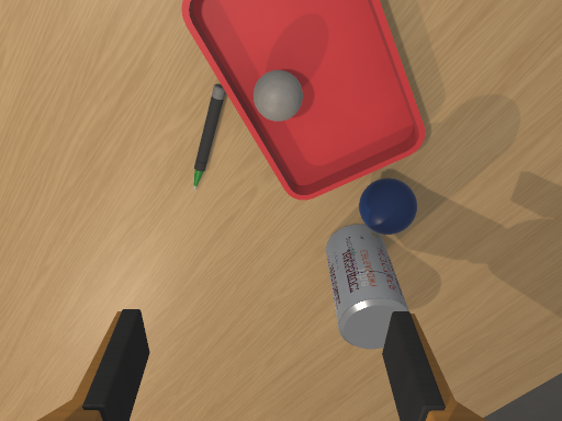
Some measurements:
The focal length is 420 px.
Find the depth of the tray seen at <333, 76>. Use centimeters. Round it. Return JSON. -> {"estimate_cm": 37}
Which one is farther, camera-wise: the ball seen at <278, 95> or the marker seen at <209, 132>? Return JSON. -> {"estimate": "marker"}
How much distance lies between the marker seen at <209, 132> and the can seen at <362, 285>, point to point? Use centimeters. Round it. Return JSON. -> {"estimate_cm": 20}
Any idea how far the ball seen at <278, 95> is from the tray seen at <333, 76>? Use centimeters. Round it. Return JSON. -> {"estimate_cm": 6}
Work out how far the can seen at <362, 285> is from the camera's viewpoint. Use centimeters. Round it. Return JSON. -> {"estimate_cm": 38}
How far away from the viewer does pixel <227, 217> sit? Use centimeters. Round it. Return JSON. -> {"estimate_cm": 46}
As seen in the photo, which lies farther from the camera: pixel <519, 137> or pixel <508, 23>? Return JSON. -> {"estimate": "pixel <519, 137>"}
